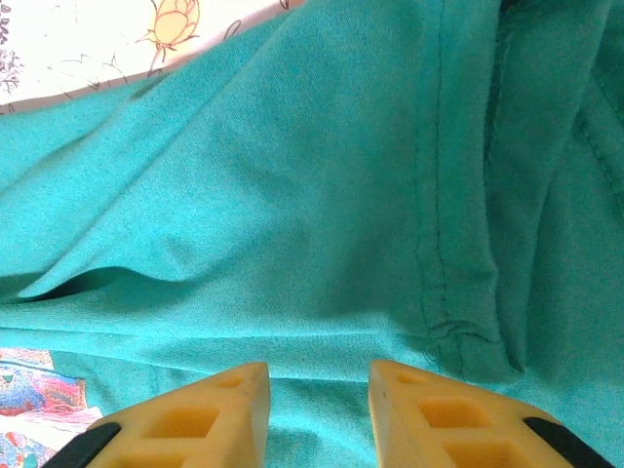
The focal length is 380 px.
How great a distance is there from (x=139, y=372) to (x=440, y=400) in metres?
0.12

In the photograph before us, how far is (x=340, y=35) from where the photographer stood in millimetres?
96

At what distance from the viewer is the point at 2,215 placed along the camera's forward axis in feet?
0.47

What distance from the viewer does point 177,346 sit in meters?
0.13

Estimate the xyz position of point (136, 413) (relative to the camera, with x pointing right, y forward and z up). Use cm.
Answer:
(-3.1, 6.6, -3.2)

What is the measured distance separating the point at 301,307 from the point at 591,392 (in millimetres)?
76

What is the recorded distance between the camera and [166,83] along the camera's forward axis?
0.11 meters

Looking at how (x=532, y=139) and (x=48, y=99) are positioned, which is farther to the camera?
(x=48, y=99)

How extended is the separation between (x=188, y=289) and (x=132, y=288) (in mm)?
25

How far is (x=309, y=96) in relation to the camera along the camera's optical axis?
0.334 ft

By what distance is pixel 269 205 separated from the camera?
111 millimetres

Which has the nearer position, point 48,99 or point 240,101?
point 240,101

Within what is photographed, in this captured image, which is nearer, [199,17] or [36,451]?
[199,17]

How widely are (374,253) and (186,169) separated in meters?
0.06

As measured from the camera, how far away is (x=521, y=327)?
95 mm

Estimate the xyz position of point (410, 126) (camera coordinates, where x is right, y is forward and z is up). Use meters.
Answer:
(0.025, 0.098, 0.028)

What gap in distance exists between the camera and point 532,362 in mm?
97

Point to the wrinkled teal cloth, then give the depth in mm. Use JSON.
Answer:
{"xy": [312, 215], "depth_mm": 109}
